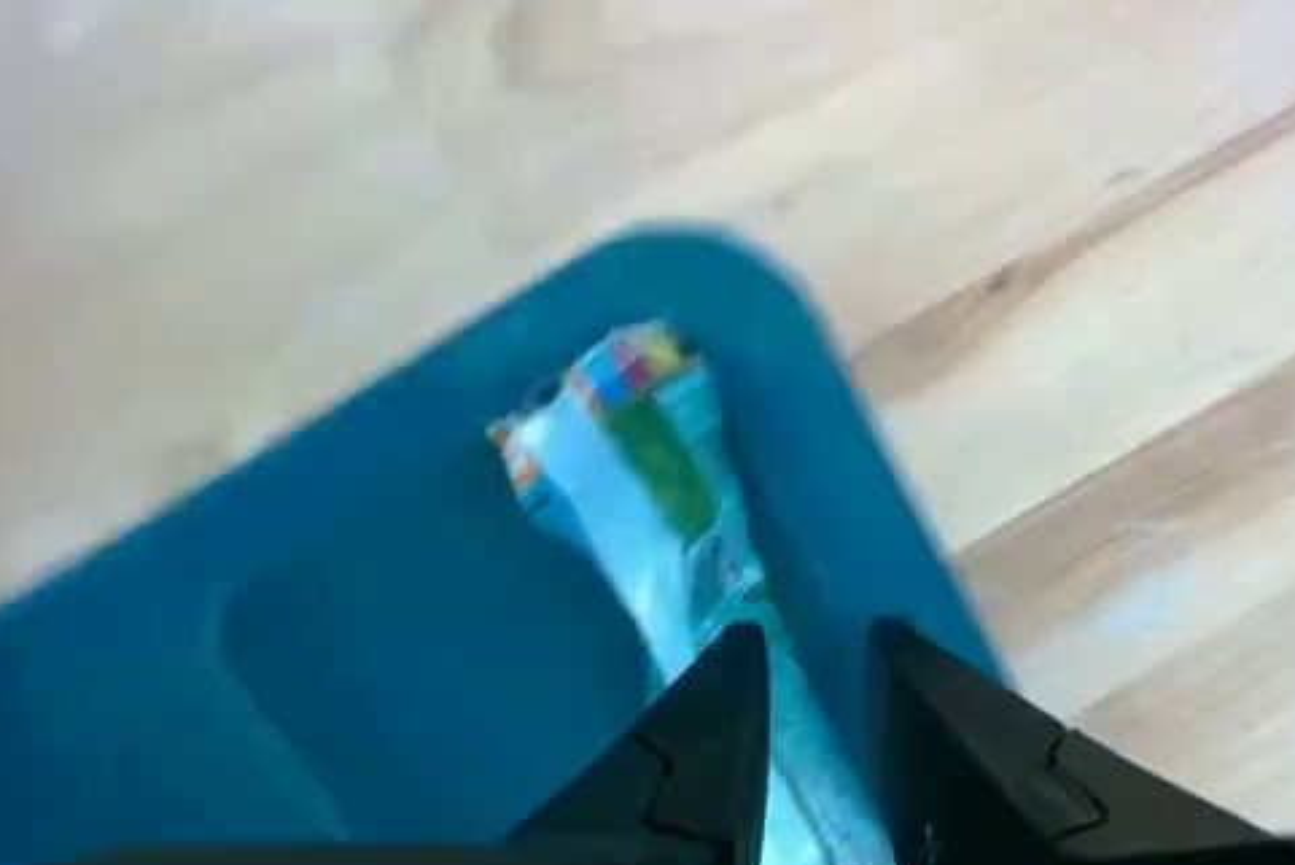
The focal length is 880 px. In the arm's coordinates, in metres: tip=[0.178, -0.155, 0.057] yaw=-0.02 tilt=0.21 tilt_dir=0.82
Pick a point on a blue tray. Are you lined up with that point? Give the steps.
Blue tray: pixel (329, 664)
Going straight down, the gripper lands at: (732, 525)
Offset right in the image ≈ -0.079 m
Offset up in the image ≈ -0.025 m
Image right, in the arm's axes = (cos(yaw), sin(yaw)) = (cos(-0.02), sin(-0.02)) = (1.000, -0.020)
Image up, in the arm's axes = (-sin(yaw), cos(yaw)) = (0.020, 1.000)
Move = offset right * image right + offset up * image up = -0.079 * (1.000, -0.020) + (-0.025) * (0.020, 1.000) = (-0.080, -0.023) m
New position = tip + move = (0.178, -0.155) + (-0.080, -0.023) = (0.098, -0.178) m
Length of the move = sqrt((-0.080)^2 + (-0.023)^2) = 0.083 m
Lined up (within 0.02 m)? 0.083 >= 0.02, so no
